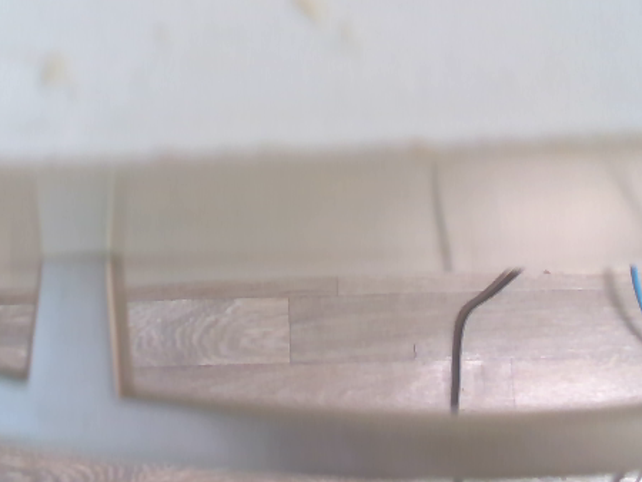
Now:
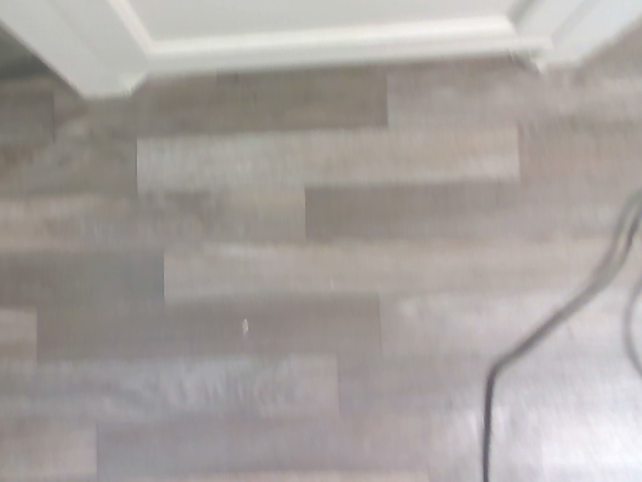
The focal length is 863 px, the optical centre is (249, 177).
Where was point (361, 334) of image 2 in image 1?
[315, 276]
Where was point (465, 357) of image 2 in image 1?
[430, 300]
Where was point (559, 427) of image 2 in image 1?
[535, 378]
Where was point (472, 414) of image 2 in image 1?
[438, 364]
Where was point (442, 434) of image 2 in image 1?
[405, 386]
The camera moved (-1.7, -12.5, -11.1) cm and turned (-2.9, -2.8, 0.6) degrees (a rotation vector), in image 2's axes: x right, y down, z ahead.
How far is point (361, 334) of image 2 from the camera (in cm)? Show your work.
Match in image 1: (315, 276)
Lens distortion: small
With the camera's turn undone = (315, 276) rotated by (2.9, 2.8, -0.6) degrees = (358, 231)
Shift in y = 231 − 334 = -103 px
Pixels from centre = 231 − 177 = 54 px
Depth = (focal length × move down − pixels from centre × move ahead) ÷ shift = (863 × (-12.5) − 54 × (-11.1)) ÷ (-103) = (-10787.5 − (-599.4)) ÷ (-103) = -10188.1 ÷ (-103) = 98.9 cm
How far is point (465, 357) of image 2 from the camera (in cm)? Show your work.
Match in image 1: (430, 300)
Lens distortion: small
With the camera's turn undone = (430, 300) rotated by (2.9, 2.8, -0.6) degrees = (474, 255)
Shift in y = 255 − 357 = -102 px
Pixels from centre = 255 − 177 = 78 px
Depth = (focal length × move down − pixels from centre × move ahead) ÷ shift = (863 × (-12.5) − 78 × (-11.1)) ÷ (-102) = (-10787.5 − (-865.8)) ÷ (-102) = -9921.7 ÷ (-102) = 97.3 cm
